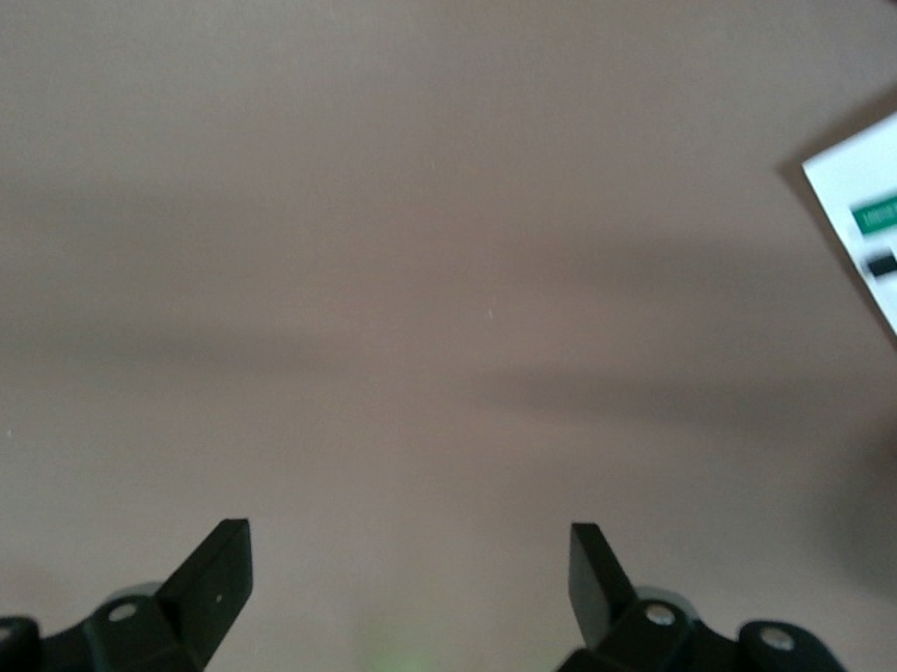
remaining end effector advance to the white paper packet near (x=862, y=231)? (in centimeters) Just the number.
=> 17.6
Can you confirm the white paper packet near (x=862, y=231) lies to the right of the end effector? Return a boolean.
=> true
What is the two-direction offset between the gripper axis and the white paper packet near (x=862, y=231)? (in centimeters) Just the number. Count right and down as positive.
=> 26.4, -10.5
